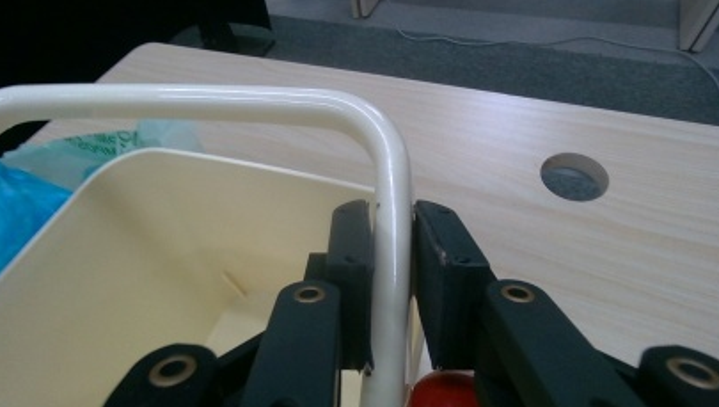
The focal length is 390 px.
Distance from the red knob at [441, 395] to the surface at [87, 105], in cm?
About 12.7 cm.
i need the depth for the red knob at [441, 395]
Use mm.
About 71 mm.
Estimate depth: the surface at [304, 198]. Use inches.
About 6.3 in.
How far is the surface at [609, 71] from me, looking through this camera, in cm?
About 129.1 cm.
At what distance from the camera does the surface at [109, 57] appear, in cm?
About 122.3 cm.
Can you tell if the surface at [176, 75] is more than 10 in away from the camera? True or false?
True.
